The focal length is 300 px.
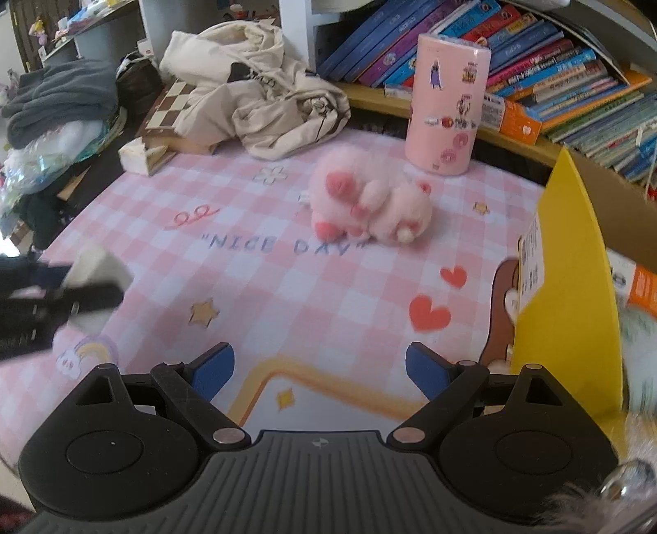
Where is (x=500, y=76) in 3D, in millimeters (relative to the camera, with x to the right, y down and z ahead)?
(265, -285, 316)

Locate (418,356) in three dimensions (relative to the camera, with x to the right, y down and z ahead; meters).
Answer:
(0.042, 0.035, 0.121)

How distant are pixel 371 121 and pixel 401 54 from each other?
4.83 inches

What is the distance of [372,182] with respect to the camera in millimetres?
224

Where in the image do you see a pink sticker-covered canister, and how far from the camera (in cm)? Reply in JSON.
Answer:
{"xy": [448, 107], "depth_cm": 26.6}

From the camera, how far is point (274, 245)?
10.87 inches

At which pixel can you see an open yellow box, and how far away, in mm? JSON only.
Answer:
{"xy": [567, 287], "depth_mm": 138}

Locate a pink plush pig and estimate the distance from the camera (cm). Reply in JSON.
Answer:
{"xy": [370, 205], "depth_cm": 22.7}

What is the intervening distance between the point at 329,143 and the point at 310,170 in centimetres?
6.9

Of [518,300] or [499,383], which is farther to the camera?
[518,300]

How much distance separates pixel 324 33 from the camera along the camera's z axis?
1.226ft

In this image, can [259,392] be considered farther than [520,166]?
No

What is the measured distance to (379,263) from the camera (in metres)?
0.258

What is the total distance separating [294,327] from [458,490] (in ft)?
0.628

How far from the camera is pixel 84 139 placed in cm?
35.6

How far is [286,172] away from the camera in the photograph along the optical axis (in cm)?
34.8

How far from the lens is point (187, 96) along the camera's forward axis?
373mm

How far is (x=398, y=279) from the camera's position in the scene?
0.247m

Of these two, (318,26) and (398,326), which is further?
(318,26)

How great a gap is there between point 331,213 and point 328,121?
0.621ft
